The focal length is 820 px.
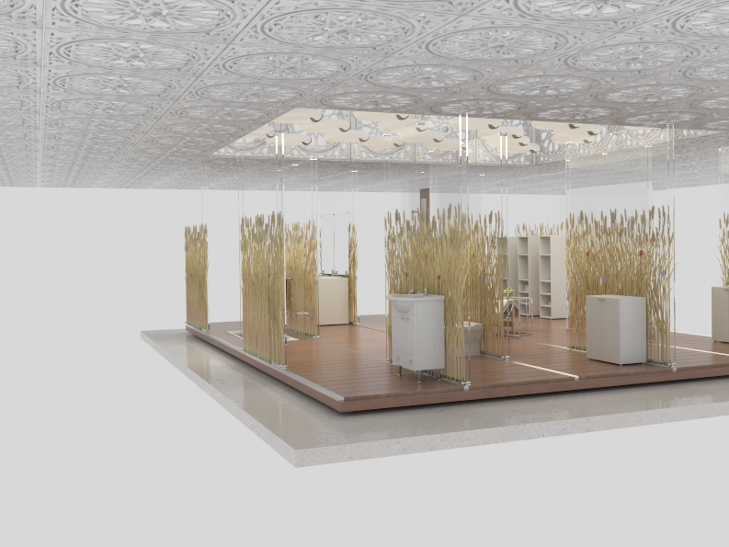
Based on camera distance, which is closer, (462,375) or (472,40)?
(472,40)

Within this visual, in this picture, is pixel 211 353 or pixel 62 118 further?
pixel 211 353

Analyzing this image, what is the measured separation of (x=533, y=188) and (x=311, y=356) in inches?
278

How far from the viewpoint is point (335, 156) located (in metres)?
13.9

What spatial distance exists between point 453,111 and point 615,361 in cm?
334

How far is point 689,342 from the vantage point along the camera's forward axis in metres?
10.7

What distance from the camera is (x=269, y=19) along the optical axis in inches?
206

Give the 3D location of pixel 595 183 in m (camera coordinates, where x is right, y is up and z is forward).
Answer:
(2.75, 1.07, 9.65)

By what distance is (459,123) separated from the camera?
7.56 meters

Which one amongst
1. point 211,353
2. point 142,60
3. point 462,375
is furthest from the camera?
point 211,353

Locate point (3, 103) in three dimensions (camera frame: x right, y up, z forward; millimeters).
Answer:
(-3612, 1701, 8180)

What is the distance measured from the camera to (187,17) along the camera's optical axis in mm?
5206

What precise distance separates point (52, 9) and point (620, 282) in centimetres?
668

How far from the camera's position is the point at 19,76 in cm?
693

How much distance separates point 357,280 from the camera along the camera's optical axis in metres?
13.7

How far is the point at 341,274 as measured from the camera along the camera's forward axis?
1419cm

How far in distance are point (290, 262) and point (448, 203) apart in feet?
17.4

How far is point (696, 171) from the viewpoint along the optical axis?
16784 mm

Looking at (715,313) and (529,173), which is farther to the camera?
(529,173)

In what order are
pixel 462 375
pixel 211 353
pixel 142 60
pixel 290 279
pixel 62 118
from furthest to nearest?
pixel 290 279, pixel 211 353, pixel 62 118, pixel 462 375, pixel 142 60

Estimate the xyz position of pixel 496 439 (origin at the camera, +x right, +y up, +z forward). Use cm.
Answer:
(108, -136, 667)

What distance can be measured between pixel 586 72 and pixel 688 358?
4008mm

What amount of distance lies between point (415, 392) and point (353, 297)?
6332mm
